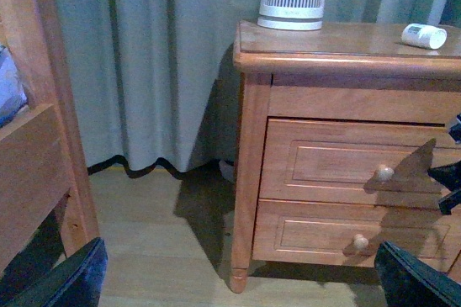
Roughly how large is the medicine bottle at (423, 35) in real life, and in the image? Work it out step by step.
Real size ≈ 6.1 cm
Endpoints: (402, 32), (445, 39)
Size in the image = √((445 − 402)² + (39 − 32)²) = 44 px
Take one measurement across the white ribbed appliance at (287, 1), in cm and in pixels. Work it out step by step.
Real size ≈ 12.1 cm
Endpoints: (260, 0), (324, 4)
Size in the image = √((324 − 260)² + (4 − 0)²) = 64 px
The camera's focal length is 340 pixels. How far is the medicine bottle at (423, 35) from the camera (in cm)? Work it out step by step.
Distance from the camera = focal length × real size / size in the image = 340 × 6.1 / 44 = 47.1 cm
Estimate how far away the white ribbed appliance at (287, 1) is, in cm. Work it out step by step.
Distance from the camera = focal length × real size / size in the image = 340 × 12.1 / 64 = 64.3 cm
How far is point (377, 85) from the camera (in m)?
0.444
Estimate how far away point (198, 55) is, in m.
0.861
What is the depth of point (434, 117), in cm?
46.4
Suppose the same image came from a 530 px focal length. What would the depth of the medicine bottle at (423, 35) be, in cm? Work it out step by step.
Distance from the camera = focal length × real size / size in the image = 530 × 6.1 / 44 = 73.5 cm
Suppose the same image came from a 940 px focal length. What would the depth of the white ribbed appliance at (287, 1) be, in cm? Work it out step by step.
Distance from the camera = focal length × real size / size in the image = 940 × 12.1 / 64 = 177.7 cm
